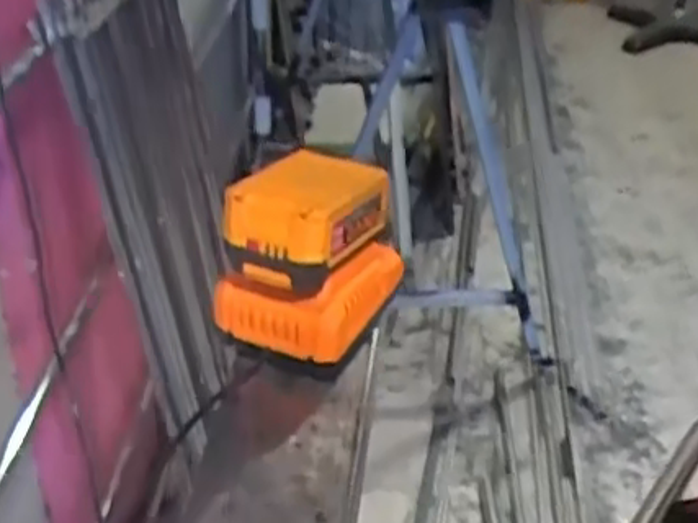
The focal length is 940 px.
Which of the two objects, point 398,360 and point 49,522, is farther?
point 398,360

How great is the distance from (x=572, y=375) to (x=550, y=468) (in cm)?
27.9

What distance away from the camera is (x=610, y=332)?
225.6 centimetres

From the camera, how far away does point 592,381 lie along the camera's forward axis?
2.036 m

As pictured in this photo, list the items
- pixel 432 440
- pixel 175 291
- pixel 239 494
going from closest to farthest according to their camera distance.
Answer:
pixel 239 494
pixel 175 291
pixel 432 440

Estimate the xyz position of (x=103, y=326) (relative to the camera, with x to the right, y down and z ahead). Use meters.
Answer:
(-0.320, 0.084, 1.221)

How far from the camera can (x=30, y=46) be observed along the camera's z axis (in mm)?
911

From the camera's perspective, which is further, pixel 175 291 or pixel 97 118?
pixel 175 291

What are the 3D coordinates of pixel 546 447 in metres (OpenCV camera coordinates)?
(0.390, 0.366, 1.884)

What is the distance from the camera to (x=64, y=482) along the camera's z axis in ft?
4.394

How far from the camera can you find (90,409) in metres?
1.286

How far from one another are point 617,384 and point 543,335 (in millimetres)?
187

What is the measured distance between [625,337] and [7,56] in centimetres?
166.6

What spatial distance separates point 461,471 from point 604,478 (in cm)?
26.8

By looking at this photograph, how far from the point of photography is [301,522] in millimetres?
537

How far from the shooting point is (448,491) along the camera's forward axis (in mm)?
1769

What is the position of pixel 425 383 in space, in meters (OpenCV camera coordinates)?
(0.165, 0.261, 2.036)

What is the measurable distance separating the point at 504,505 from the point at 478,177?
1332mm

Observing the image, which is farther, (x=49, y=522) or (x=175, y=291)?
(x=49, y=522)

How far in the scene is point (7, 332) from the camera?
3.757 feet

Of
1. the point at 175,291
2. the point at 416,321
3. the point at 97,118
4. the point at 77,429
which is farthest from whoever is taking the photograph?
the point at 416,321

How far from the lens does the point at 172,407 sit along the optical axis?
1272mm

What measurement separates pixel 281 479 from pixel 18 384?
759 millimetres
